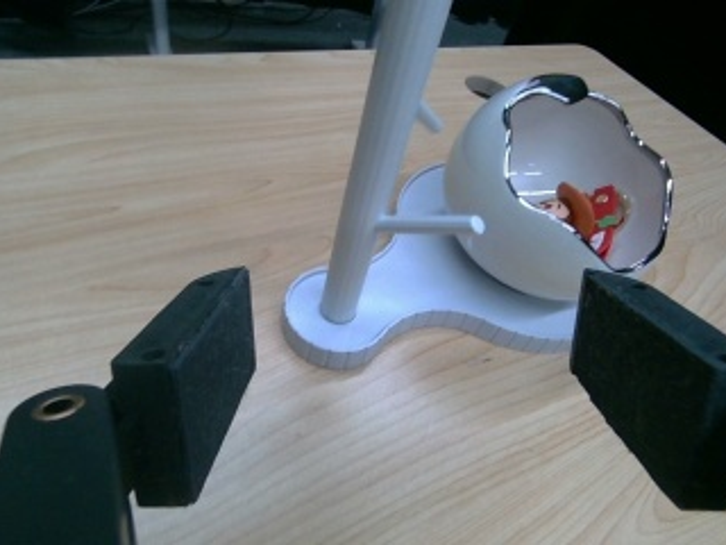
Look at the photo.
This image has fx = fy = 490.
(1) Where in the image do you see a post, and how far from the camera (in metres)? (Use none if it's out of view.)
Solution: (386, 137), 0.181 m
